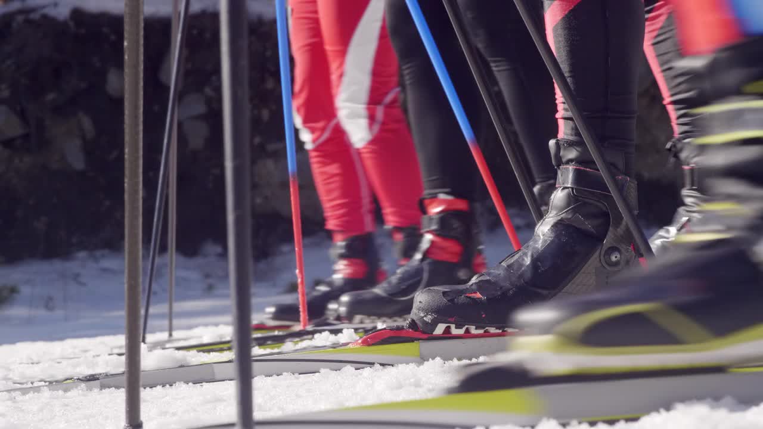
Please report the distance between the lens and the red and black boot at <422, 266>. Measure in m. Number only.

1.89

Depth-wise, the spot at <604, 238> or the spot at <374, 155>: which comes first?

spot at <604, 238>

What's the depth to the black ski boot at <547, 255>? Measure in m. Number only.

1.41

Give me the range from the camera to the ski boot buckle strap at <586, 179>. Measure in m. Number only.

1.42

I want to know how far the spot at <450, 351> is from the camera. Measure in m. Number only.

1.41

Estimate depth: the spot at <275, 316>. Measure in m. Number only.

2.10

